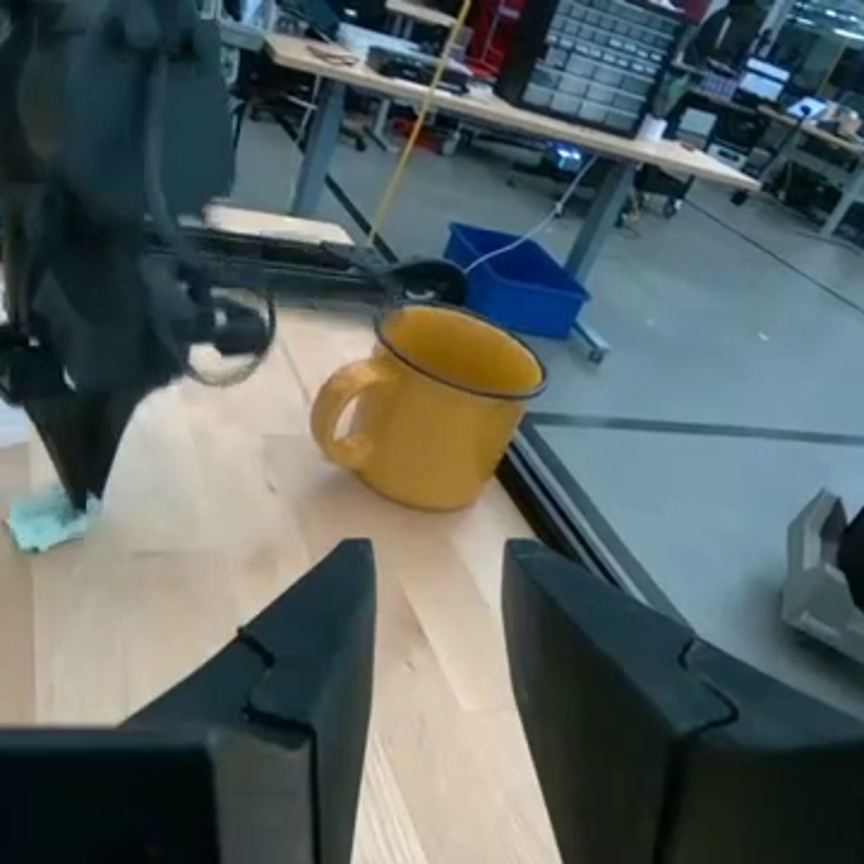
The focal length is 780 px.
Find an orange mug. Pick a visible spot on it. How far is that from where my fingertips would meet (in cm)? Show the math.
Where the fingertips would meet: pixel (434, 567), depth: about 10.9 cm
Orange mug: pixel (442, 464), depth: about 46.2 cm
Forward = object depth - fingertip depth = 46.2 - 10.9 = 35.3 cm
Right of the fingertips: about 3.9 cm
Down from the fingertips: about -0.1 cm
Total distance = sqrt(forward^2 + right^2 + down^2) = sqrt(35.3^2 + 3.9^2 + (-0.1)^2) = 35.5 cm
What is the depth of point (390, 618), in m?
0.403
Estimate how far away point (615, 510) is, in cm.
218.9
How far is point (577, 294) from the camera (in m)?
2.882
